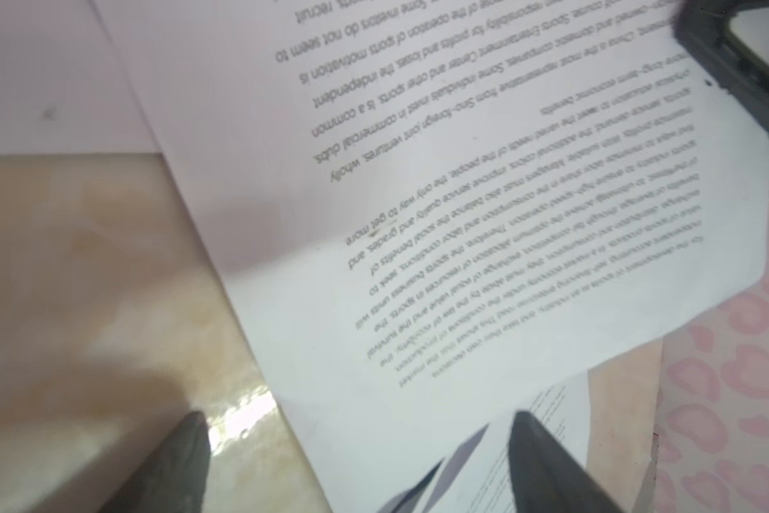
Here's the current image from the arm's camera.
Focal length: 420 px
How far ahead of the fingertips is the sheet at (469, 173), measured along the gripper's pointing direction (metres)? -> 0.065
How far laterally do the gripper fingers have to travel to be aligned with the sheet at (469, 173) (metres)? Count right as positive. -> 0.039
